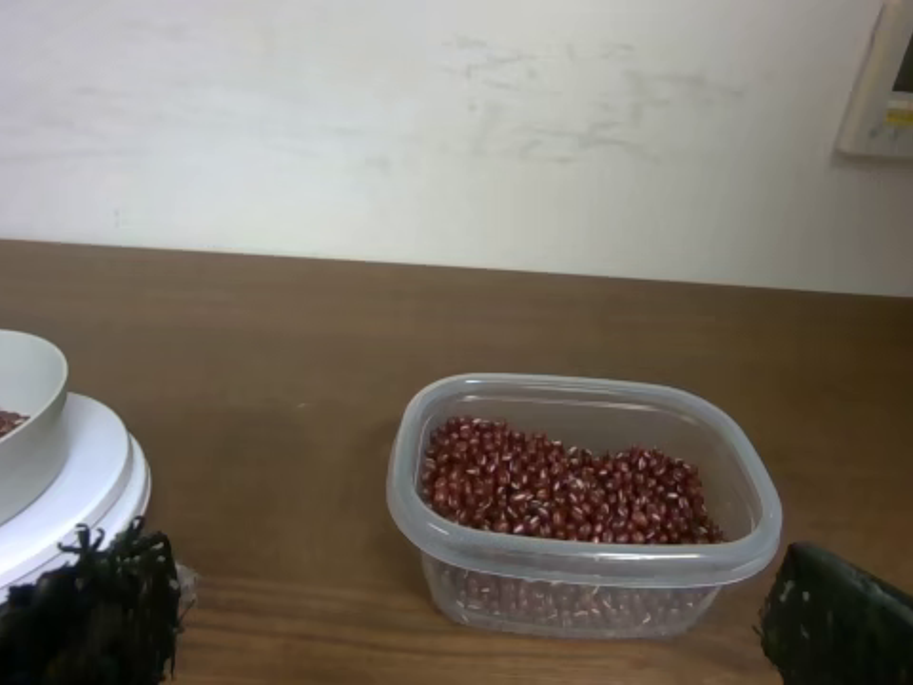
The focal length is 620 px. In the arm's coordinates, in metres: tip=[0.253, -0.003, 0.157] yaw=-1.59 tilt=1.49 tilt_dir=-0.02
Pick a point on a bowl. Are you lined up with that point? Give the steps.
Bowl: pixel (560, 588)
Spot straight below the gripper: below the image
Error right in the image ≈ 0.037 m
Error up in the image ≈ 0.099 m
Image right, in the arm's axes = (cos(yaw), sin(yaw)) = (cos(-1.59), sin(-1.59)) = (-0.019, -1.000)
Image up, in the arm's axes = (-sin(yaw), cos(yaw)) = (1.000, -0.019)
Move = error right × image right + error up × image up = 0.037 × (-0.019, -1.000) + 0.099 × (1.000, -0.019) = (0.098, -0.039) m
New position = tip + move = (0.253, -0.003) + (0.098, -0.039) = (0.351, -0.042) m
Distance to move = √(0.098² + (-0.039)²) = 0.105 m
Lined up (within 0.02 m)? 0.105 ≥ 0.02, so no
